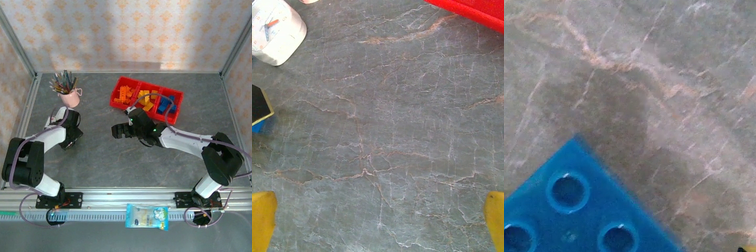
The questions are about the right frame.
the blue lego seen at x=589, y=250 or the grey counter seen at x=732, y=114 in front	The blue lego
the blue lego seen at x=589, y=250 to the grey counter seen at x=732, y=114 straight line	57 millimetres
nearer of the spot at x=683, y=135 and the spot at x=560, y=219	The spot at x=560, y=219
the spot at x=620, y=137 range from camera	92 millimetres
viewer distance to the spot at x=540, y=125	89 millimetres
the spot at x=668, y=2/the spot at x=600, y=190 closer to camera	The spot at x=600, y=190
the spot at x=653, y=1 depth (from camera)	91 millimetres
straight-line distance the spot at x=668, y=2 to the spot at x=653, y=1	4 millimetres
